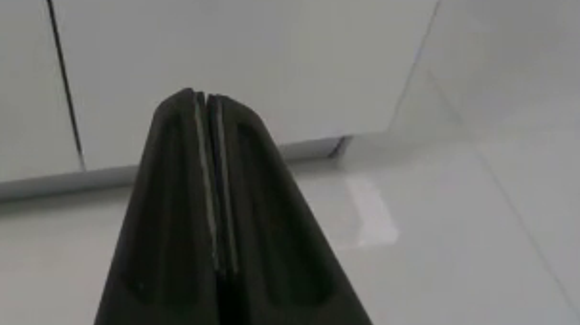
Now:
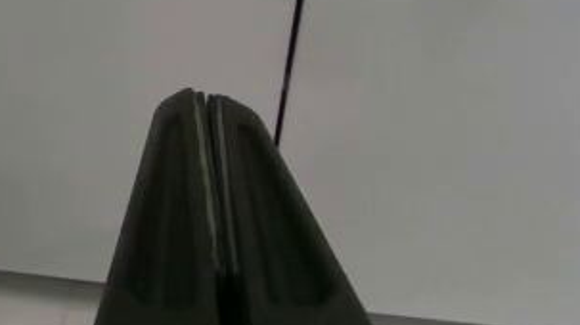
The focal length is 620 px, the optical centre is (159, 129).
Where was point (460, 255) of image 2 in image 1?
[220, 77]
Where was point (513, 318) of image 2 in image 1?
[288, 133]
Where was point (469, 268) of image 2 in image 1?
[233, 89]
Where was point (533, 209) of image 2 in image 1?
[250, 17]
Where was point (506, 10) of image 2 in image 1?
out of view
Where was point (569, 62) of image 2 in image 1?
out of view
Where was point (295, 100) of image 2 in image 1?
out of view
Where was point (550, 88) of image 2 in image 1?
out of view
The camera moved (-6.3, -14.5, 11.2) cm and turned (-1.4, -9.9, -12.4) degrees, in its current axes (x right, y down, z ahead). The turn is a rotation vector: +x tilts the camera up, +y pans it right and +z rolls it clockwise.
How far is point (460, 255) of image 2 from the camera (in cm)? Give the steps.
Same point in image 1: (220, 77)
Lens distortion: small
Without the rotation = (220, 77) rotated by (1.4, 9.9, 12.4) degrees = (343, 86)
Parallax in y = 86 - 255 = -169 px
Pixels from centre = 86 - 129 = -43 px
Depth = (focal length * move down - pixels from centre * move ahead) / parallax = (620 * (-14.5) - (-43) * 11.2) / (-169) = (-8990 - (-481.6)) / (-169) = -8508.4 / (-169) = 50.3 cm
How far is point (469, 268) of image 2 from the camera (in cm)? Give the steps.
Same point in image 1: (233, 89)
Lens distortion: small
Without the rotation = (233, 89) rotated by (1.4, 9.9, 12.4) degrees = (353, 101)
Parallax in y = 101 - 268 = -167 px
Pixels from centre = 101 - 129 = -28 px
Depth = (focal length * move down - pixels from centre * move ahead) / parallax = (620 * (-14.5) - (-28) * 11.2) / (-167) = (-8990 - (-313.6)) / (-167) = -8676.4 / (-167) = 52.0 cm
